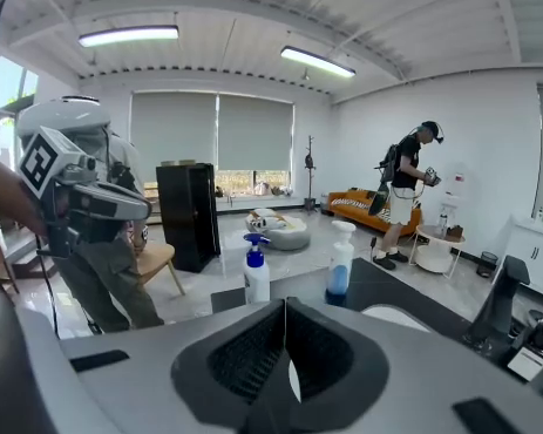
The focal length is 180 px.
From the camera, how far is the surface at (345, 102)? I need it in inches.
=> About 140.9 inches.
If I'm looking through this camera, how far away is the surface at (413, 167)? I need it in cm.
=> Approximately 149.7 centimeters.
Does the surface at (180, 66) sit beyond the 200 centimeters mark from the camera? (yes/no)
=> yes
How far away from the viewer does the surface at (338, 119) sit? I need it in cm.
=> Roughly 387.1 centimeters from the viewpoint.
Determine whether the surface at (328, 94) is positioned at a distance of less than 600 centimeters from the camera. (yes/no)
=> yes
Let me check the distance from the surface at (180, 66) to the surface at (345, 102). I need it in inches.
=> It comes to 143.8 inches.
